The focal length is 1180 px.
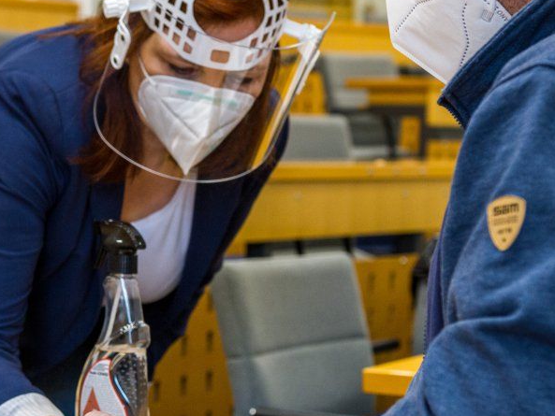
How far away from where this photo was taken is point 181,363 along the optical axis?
9.72 feet

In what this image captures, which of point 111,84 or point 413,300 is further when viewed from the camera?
point 413,300

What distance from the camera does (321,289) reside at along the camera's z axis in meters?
2.62

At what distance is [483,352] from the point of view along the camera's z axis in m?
0.76

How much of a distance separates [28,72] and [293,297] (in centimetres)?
114

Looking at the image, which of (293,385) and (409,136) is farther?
(409,136)

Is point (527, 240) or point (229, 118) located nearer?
point (527, 240)

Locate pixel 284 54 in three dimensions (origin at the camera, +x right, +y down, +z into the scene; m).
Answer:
(0.01, -0.21, 1.66)

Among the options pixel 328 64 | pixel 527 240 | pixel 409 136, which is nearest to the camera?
pixel 527 240

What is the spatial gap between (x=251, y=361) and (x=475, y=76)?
1.53 m

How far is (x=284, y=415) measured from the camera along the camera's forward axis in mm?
2165

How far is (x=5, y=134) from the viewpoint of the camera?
1465mm

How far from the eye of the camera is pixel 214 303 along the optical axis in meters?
2.38

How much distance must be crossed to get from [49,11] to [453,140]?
10.7ft

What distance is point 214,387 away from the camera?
3076mm

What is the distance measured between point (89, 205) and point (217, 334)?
159 centimetres

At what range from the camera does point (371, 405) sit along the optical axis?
2.69 meters

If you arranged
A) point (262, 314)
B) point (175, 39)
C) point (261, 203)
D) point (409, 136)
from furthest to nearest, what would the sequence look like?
point (409, 136) → point (261, 203) → point (262, 314) → point (175, 39)

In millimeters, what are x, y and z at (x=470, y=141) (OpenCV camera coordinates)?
(130, -45, 808)

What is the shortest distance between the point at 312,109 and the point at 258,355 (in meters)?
5.59

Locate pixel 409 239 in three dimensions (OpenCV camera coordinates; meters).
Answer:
(0.44, 0.11, 4.00)

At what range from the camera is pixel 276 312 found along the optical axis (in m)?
2.47

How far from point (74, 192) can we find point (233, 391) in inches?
36.9
